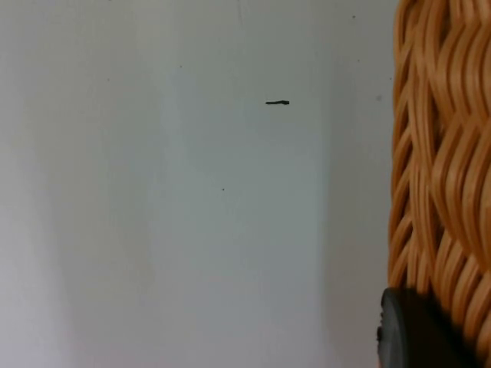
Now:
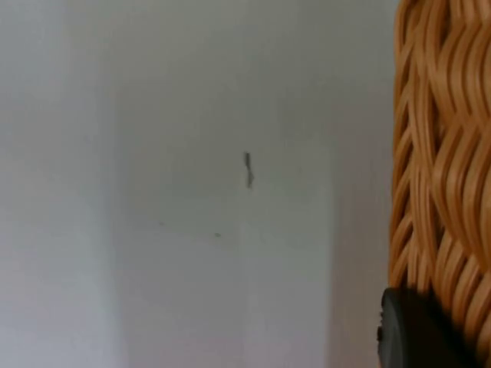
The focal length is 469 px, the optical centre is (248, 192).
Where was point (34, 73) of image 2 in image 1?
out of view
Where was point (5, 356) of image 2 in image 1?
out of view
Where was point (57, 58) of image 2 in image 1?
out of view
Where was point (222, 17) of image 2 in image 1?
out of view
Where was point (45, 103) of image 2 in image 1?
out of view
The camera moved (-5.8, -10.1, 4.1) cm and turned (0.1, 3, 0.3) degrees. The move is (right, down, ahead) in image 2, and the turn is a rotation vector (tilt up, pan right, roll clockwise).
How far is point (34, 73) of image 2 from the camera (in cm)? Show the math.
Match in image 1: out of view, so can't triangulate
Depth ≈ 14.4 cm
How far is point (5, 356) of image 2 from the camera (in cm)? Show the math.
Match in image 1: out of view, so can't triangulate
Depth ≈ 15.3 cm
